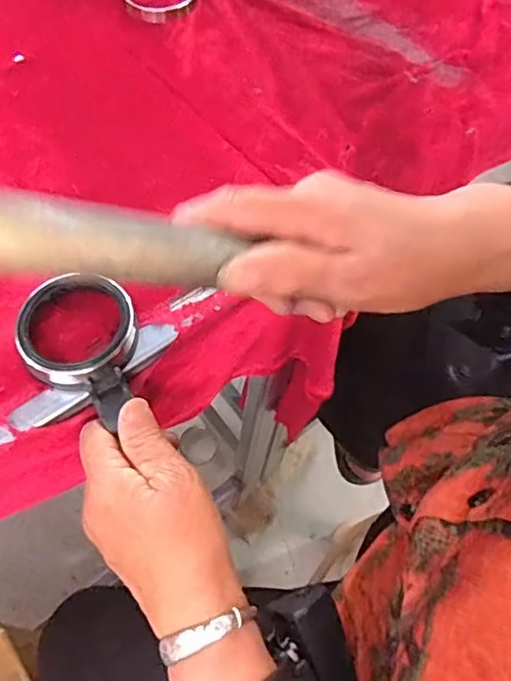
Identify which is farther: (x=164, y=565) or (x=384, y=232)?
(x=164, y=565)

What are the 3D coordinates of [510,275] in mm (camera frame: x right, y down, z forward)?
(113, -30, 256)

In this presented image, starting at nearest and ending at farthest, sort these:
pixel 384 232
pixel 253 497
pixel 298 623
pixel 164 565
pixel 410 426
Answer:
1. pixel 384 232
2. pixel 164 565
3. pixel 298 623
4. pixel 410 426
5. pixel 253 497

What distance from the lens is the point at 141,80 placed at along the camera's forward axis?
0.453 metres

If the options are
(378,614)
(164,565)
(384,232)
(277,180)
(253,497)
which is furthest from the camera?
(253,497)

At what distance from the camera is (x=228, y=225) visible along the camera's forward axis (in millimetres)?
242

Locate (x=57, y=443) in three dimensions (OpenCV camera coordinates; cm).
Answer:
(-11.7, 6.0, 32.4)

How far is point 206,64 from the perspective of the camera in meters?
0.460

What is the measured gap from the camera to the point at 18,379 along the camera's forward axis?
1.056ft

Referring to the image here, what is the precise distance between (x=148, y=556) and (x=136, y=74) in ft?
1.268

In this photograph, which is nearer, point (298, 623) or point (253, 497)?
point (298, 623)

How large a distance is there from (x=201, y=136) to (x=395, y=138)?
15.0cm

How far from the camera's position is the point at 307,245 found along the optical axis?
9.38 inches

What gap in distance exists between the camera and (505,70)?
46.9 centimetres

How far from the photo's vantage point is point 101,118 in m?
0.434

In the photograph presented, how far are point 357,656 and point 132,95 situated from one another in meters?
0.443

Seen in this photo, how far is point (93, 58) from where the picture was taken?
1.540ft

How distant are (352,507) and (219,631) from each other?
0.809 metres

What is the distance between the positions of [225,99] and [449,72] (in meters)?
0.193

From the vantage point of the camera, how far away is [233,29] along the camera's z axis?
1.554 feet

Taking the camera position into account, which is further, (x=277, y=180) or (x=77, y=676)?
(x=77, y=676)

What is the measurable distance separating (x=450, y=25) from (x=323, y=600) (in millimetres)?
483

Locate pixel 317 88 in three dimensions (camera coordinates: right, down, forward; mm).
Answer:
(51, -208, 443)
